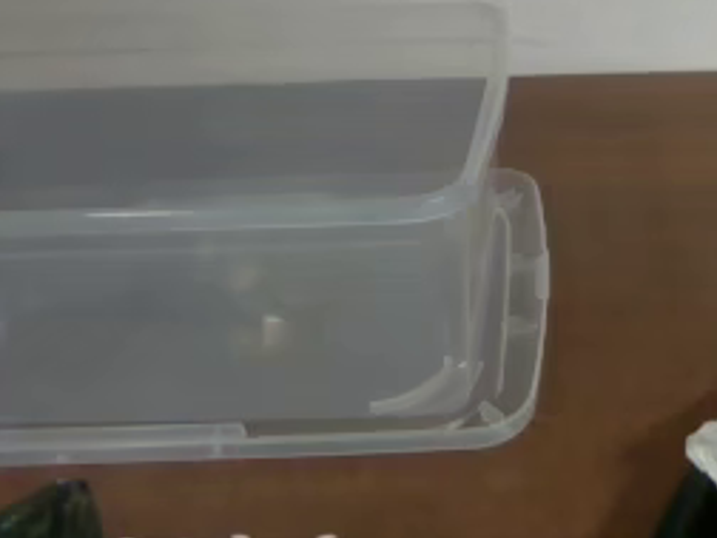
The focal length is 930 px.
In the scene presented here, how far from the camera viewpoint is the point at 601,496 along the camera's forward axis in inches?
12.17

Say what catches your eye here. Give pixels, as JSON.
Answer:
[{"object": "clear box", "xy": [103, 254]}]

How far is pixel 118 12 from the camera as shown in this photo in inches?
25.84

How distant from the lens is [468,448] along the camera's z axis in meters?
0.338

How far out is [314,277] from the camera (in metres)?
0.310

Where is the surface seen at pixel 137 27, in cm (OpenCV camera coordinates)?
(-14.5, -16.5, 65.8)

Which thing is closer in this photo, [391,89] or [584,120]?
[391,89]

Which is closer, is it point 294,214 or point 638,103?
point 294,214

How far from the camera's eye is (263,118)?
48.7 centimetres

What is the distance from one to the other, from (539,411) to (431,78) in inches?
7.13

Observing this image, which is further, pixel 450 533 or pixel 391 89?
pixel 391 89

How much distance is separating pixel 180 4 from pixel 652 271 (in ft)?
1.266

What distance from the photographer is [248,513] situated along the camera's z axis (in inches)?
13.19

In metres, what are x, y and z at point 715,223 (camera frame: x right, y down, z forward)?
(0.174, -0.021, 0.430)

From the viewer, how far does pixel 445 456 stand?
1.107 feet

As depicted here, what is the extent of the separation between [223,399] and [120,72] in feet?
0.680

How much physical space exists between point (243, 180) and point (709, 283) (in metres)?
0.250

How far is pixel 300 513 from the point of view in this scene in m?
0.330
